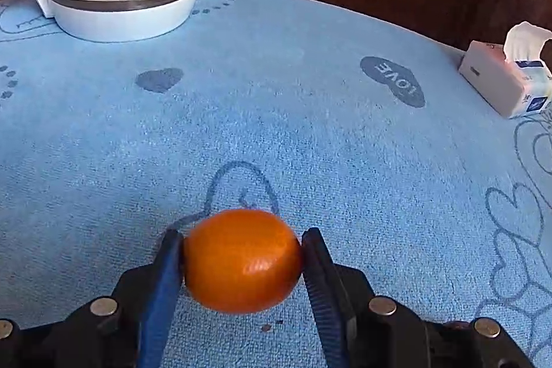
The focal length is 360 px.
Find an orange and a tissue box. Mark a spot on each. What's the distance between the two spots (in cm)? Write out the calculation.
Orange: at (241, 254), depth ≈ 10.5 cm
Tissue box: at (517, 88), depth ≈ 29.6 cm
Difference in the image plane ≈ 30.7 cm
Depth difference = 29.6 − 10.5 = 19.1 cm
Total distance = √(difference in the image plane² + depth difference²) = √(30.7² + 19.1²) = 36.2 cm
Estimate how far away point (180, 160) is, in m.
0.20
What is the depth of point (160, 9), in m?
0.28
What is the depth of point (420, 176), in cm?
22.2
